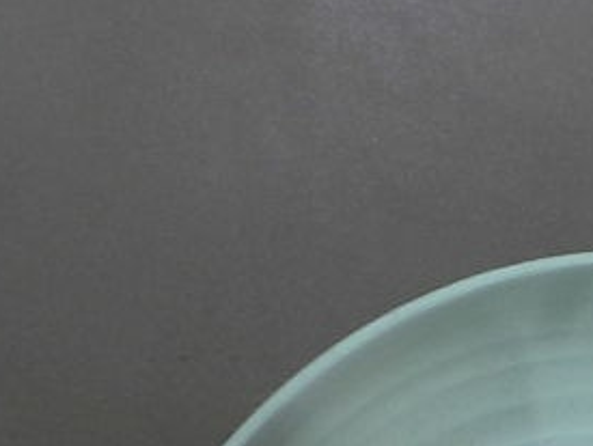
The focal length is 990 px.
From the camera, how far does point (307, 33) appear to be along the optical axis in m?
0.236

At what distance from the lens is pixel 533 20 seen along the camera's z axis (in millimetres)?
243

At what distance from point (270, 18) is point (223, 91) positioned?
0.021 m

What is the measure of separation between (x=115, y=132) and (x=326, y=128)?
4.9cm

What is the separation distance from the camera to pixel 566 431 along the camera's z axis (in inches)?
8.89

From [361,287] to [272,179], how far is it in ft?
0.106

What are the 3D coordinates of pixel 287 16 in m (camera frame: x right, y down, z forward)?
(-0.002, -0.050, 0.236)

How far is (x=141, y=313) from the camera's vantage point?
0.739ft

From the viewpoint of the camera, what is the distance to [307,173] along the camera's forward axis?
23.3 centimetres

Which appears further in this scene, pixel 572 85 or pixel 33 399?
pixel 572 85

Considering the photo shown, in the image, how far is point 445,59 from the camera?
239mm

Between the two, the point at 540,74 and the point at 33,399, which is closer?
the point at 33,399

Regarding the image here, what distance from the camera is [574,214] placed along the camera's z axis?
0.783ft

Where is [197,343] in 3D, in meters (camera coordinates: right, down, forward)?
(-0.022, 0.027, 0.226)

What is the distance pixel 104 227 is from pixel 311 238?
1.87 inches

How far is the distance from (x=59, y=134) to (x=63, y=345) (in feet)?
0.157

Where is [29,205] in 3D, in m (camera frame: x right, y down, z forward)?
(-0.061, -0.004, 0.225)

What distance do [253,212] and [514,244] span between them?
62 millimetres

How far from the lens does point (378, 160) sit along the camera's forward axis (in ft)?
0.770

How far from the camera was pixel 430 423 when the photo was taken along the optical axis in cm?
21.8
